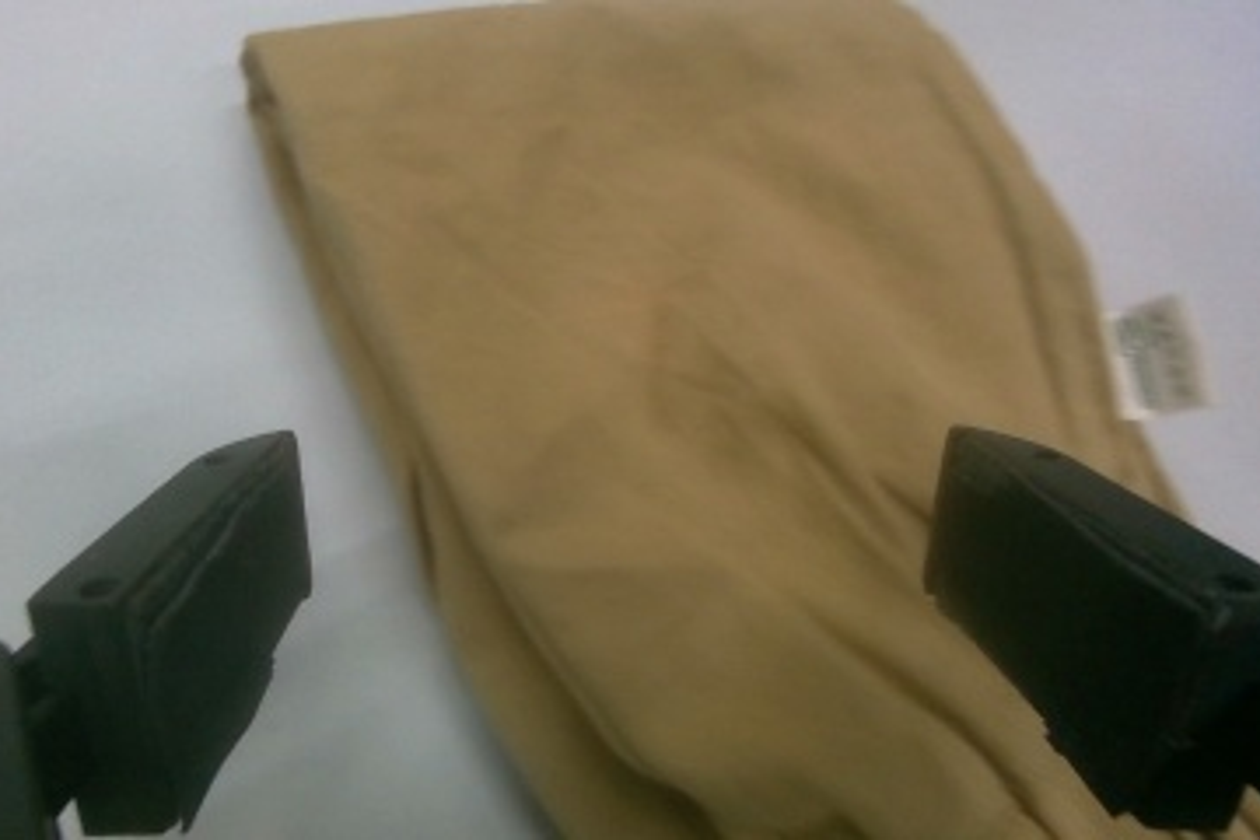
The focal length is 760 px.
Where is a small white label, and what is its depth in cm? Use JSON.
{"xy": [1153, 351], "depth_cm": 16.4}
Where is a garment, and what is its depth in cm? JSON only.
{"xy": [712, 351], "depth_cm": 14.6}
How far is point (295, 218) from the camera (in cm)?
15.0
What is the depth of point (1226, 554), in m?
0.066
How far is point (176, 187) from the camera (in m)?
0.151
